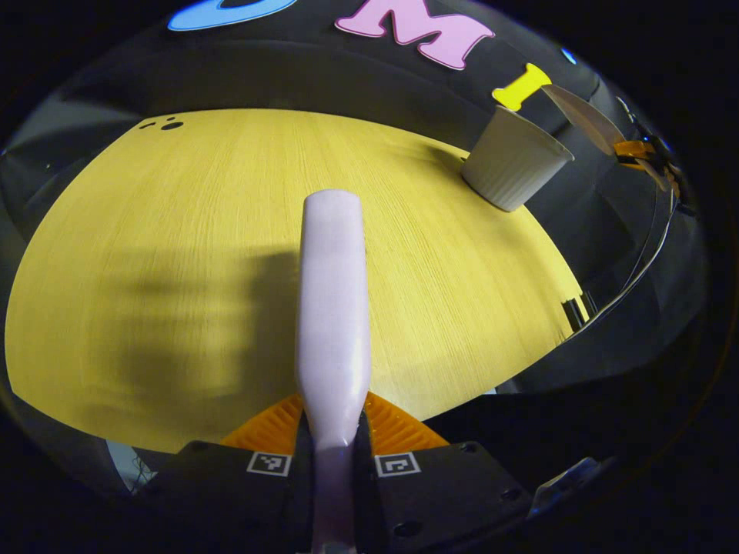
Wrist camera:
Q: Depth of the surface at (134, 177) from the viewer?
1: 7.8 inches
2: 3.6 inches
A: 1
Q: What is the depth value of the surface at (455, 403)?
1: 7.5 inches
2: 14.0 inches
A: 1
Q: closer to camera: the surface at (205, 182) or the surface at (240, 346)?
1: the surface at (240, 346)
2: the surface at (205, 182)
A: 1
